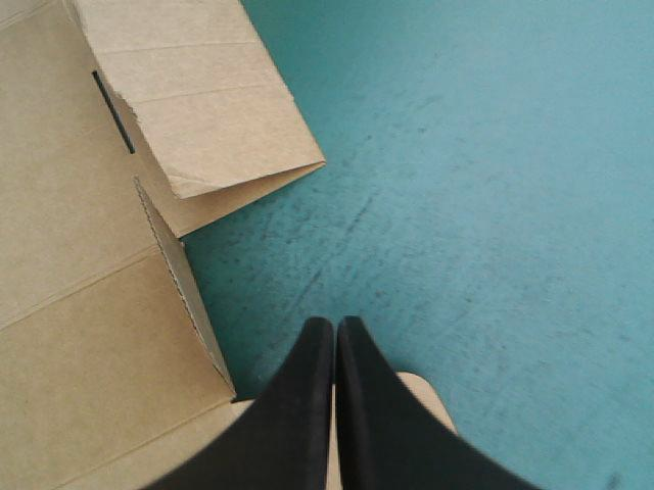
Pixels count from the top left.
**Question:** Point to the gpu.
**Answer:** I can't find the gpu in this picture.

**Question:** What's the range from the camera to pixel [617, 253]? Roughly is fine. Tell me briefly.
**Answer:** 30 centimeters from the camera.

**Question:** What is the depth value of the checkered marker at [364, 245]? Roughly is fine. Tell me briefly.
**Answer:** I'd need a view that shows the checkered marker, and this one doesn't.

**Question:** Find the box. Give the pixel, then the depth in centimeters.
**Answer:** [83, 338], 30 centimeters

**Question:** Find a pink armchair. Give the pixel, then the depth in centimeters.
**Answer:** This image doesn't seem to have a pink armchair in it.

